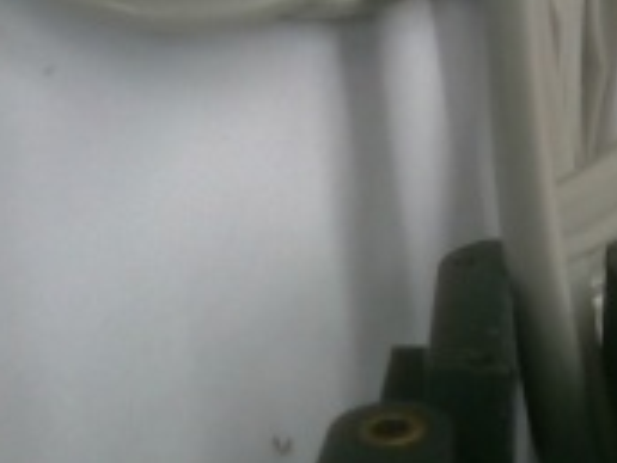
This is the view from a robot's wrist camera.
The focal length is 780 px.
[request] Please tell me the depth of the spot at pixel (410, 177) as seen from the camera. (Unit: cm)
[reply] Around 12.9 centimeters.
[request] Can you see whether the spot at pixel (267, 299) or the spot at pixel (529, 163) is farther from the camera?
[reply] The spot at pixel (267, 299) is more distant.
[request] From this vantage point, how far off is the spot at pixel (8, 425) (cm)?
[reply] It's 11.3 centimeters away.
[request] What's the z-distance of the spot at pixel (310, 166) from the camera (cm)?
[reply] Somewhere near 12.6 centimeters.
